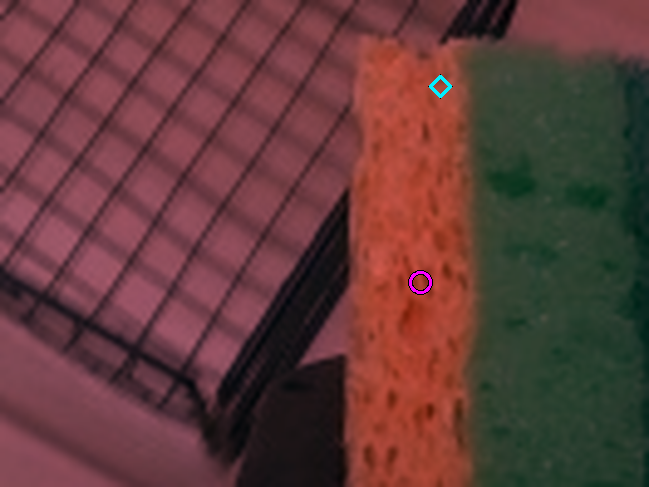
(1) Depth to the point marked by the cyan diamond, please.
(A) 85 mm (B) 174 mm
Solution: (A) 85 mm
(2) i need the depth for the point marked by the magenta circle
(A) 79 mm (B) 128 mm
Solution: (A) 79 mm
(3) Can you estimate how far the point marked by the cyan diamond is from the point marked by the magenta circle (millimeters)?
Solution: 17 mm
